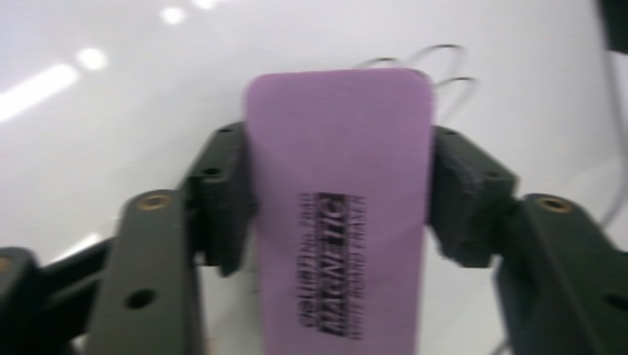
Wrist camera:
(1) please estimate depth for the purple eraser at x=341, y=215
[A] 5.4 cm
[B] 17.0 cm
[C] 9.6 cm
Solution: C
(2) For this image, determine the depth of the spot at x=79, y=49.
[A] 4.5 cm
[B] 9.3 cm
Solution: B
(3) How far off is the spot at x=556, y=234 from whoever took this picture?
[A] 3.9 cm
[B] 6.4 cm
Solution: B
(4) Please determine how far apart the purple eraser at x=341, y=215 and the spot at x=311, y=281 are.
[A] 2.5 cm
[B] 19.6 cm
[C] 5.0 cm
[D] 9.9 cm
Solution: A
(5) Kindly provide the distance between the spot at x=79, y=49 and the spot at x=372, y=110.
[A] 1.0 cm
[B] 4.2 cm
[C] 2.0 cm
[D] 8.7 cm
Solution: D
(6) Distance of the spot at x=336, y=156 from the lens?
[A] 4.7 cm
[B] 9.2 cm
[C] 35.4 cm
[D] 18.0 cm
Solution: B
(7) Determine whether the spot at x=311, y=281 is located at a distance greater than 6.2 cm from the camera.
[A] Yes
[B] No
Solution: A
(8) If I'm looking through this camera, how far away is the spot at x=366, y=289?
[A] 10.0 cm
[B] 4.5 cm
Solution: A
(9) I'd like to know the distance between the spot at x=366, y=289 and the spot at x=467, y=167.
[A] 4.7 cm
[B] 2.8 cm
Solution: A
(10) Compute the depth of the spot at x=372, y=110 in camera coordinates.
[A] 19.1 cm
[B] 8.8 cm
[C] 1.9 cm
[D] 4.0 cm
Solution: B
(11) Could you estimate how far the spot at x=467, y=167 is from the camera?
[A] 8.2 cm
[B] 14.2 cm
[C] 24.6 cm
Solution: A
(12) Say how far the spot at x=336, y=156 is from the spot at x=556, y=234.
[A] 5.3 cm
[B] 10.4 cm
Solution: A
